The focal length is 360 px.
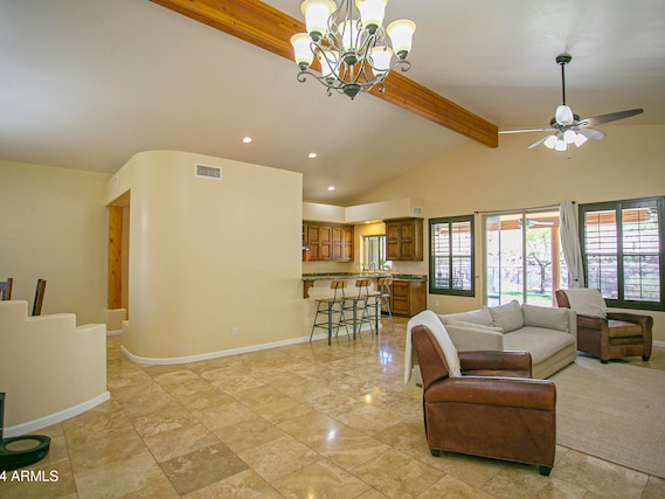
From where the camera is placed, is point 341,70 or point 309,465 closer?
point 309,465

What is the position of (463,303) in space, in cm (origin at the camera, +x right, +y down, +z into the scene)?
(290, 119, 777)

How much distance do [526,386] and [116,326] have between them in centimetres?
678

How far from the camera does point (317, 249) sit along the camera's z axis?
9.61m

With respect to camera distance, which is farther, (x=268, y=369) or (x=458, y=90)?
(x=458, y=90)

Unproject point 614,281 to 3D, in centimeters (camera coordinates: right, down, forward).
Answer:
(467, 52, 572)

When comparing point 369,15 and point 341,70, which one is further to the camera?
point 341,70

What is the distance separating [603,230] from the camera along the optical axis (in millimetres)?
5855

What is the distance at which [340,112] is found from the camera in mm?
5996

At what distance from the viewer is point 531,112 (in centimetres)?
590

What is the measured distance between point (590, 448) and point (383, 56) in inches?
131

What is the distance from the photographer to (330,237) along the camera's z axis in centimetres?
985

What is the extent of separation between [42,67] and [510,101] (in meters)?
6.11

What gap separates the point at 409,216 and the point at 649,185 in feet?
14.0

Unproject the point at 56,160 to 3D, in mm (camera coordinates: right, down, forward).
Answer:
(-4577, -1478, 6172)

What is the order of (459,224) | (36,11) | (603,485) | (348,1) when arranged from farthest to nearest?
(459,224)
(36,11)
(348,1)
(603,485)

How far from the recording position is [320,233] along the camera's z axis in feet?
31.8

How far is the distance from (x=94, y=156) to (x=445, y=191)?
686 centimetres

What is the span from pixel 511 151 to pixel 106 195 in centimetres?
774

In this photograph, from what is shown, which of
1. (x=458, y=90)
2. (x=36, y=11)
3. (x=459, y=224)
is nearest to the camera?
(x=36, y=11)

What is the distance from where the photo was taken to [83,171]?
662cm

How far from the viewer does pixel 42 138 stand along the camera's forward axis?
5445mm

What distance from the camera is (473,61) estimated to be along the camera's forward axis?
4.28 m
